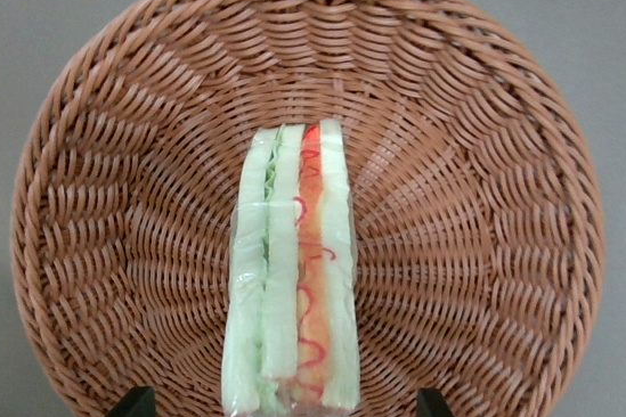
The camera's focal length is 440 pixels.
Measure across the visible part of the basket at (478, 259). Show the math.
True size ≈ 29.1 cm
Edges: (10, 247), (603, 247)
Apparent size = 603 - 10 = 593 px
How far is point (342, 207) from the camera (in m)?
0.187
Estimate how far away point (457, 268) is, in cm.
25.6
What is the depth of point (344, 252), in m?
0.176
